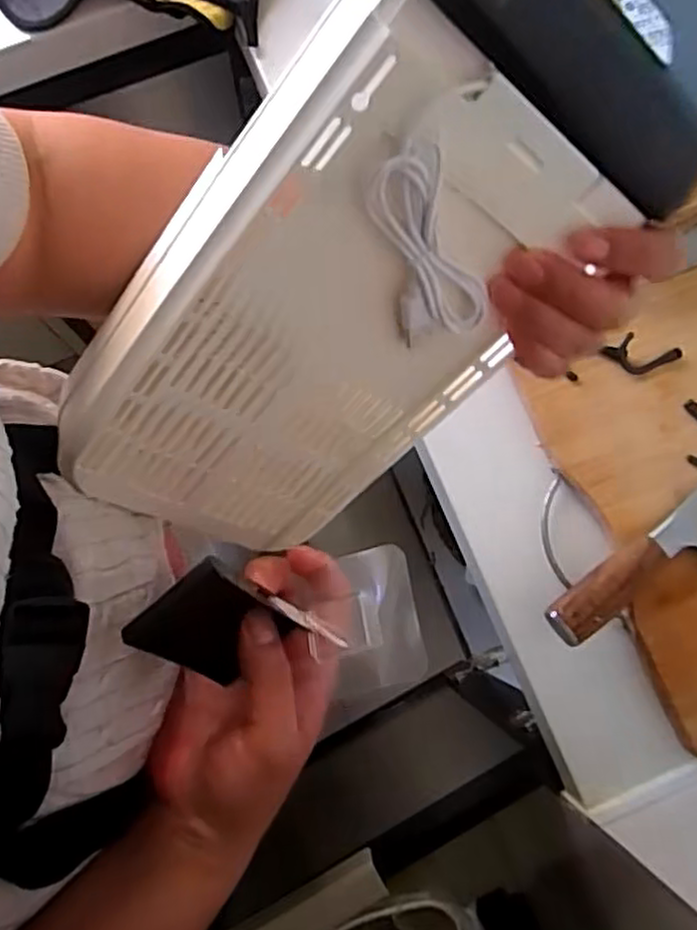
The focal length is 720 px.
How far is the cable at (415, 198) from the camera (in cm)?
26.9
